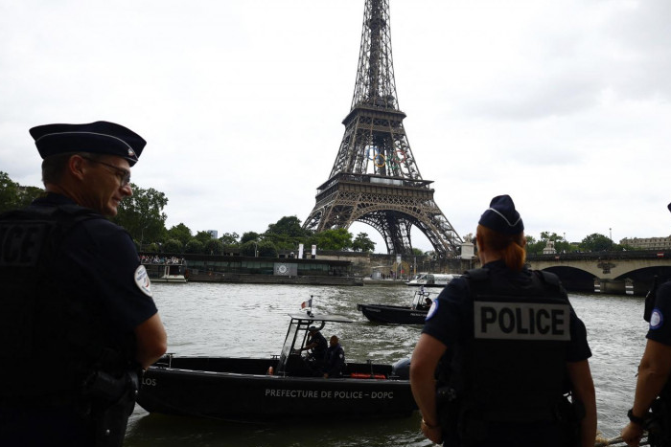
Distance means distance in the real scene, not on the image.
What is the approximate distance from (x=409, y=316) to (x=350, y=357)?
32.5 ft

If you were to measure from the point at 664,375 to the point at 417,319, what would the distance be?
23858 mm

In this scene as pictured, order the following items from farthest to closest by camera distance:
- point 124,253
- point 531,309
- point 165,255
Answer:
point 165,255
point 531,309
point 124,253

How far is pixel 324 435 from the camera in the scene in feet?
30.9

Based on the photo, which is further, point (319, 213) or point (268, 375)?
point (319, 213)

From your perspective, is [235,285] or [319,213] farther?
[319,213]

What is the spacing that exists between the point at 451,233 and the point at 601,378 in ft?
191

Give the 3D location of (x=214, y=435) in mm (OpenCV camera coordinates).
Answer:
(-2168, 3803, 9260)

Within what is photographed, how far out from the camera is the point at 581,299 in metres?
52.2

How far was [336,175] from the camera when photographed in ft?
228

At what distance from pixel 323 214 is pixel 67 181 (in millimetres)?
69630

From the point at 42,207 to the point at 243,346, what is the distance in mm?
17327

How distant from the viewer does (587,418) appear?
8.50 ft

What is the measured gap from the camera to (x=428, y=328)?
8.21ft

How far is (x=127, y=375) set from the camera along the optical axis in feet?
7.08

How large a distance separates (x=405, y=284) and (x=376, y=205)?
488 inches

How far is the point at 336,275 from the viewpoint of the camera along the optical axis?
71585 mm

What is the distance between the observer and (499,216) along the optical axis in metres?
2.75

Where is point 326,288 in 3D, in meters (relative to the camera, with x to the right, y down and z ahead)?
(-0.99, 7.46, 57.90)

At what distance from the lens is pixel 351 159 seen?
7078 cm

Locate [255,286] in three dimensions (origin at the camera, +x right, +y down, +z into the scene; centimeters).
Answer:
(-950, 753, 6061)

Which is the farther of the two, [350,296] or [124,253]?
[350,296]

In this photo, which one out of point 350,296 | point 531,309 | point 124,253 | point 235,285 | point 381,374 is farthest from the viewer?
point 235,285
